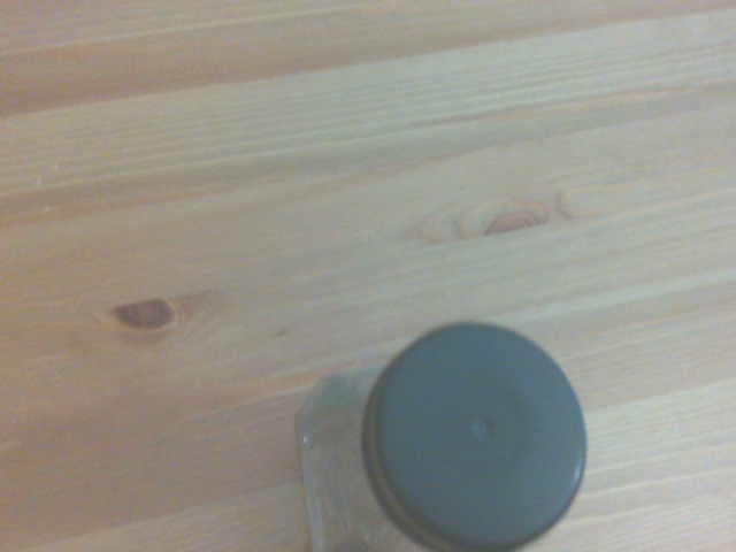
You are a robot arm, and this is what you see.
Query: Please determine how far apart the surface at (524, 43) and the surface at (669, 219) are.
Result: 4.8 inches.
Query: I'd like the distance from the camera to the surface at (669, 219).
Result: 13.9 inches.
Query: What distance separates the surface at (550, 223) from the camera?
Result: 13.7 inches.
Query: dist the surface at (160, 216) to the surface at (646, 48)?
Result: 10.8 inches.
Query: what is distance of the surface at (230, 140) to the camera
Result: 13.6 inches.
